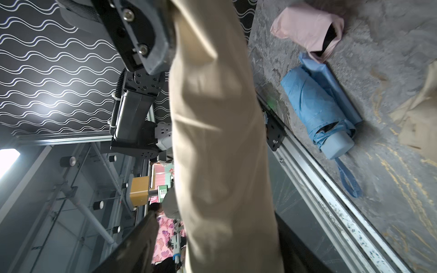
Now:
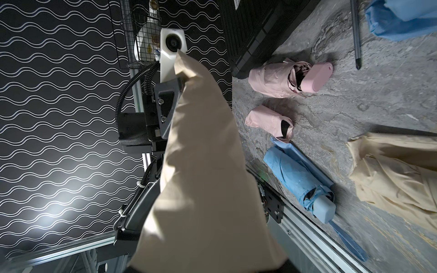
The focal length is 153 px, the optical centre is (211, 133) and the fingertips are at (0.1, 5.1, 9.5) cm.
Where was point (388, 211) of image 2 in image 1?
[425, 159]
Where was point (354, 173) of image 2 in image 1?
[419, 108]
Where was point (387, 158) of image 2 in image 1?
out of view
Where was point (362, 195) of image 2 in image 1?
[406, 138]
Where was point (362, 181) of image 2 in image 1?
[426, 120]
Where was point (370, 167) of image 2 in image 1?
out of view
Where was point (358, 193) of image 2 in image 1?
[402, 134]
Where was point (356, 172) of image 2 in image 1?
[423, 106]
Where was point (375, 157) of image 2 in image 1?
out of view
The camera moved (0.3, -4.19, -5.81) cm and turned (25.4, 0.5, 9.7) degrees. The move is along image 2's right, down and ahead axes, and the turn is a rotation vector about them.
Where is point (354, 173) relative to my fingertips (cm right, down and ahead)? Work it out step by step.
Match in image 1: (419, 108)
Lens distortion: small
Without the rotation = (419, 108) rotated by (-25.4, -0.5, -9.7) degrees = (409, 142)
Shift in x = 409 - 354 = 55 px
Pixels from centre = 409 - 211 = 198 px
Depth = (focal length * move right - pixels from centre * move ahead) / shift = (153 * 0.3 - 198 * (-5.81)) / 55 = (45.9 - (-1150.38)) / 55 = 1196.28 / 55 = 21.8 cm
Right of the camera ~ 20.5 cm
Down from the camera ~ 5.3 cm
From the fingertips = (right, down, depth) - fingertips = (20.5, 5.3, 21.8) - (0.1, 5.1, 9.5) = (20.4, 0.2, 12.3) cm
Between the fingers? no
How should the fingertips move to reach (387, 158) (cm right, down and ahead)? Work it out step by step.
Match in image 1: out of view, so can't triangulate
Depth by eye ~ 19.6 cm
Right of the camera ~ 22.6 cm
Down from the camera ~ 3.0 cm
From the fingertips = (right, down, depth) - fingertips = (22.6, 3.0, 19.6) - (0.1, 5.1, 9.5) = (22.5, -2.1, 10.1) cm
Between the fingers? no
